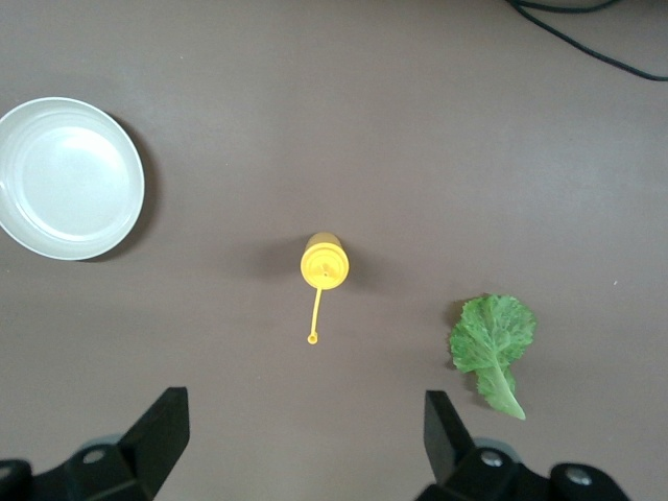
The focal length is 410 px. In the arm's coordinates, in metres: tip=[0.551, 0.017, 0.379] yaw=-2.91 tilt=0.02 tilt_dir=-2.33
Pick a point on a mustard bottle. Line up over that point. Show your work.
Mustard bottle: at (325, 262)
Going straight down, the gripper lands at: (320, 287)
Offset right in the image: about 0.006 m
Offset up in the image: about 0.025 m
Image right, in the arm's axes = (cos(yaw), sin(yaw)) = (cos(-2.91), sin(-2.91)) = (-0.973, -0.230)
Image up, in the arm's axes = (-sin(yaw), cos(yaw)) = (0.230, -0.973)
Move = offset right * image right + offset up * image up = 0.006 * (-0.973, -0.230) + 0.025 * (0.230, -0.973) = (0.000, -0.026) m
Target = tip + move = (0.551, 0.017) + (0.000, -0.026) = (0.551, -0.009) m
Length of the move = sqrt(0.000^2 + (-0.026)^2) = 0.026 m
Lined up to begin with (within 0.02 m)? 0.026 >= 0.02, so no
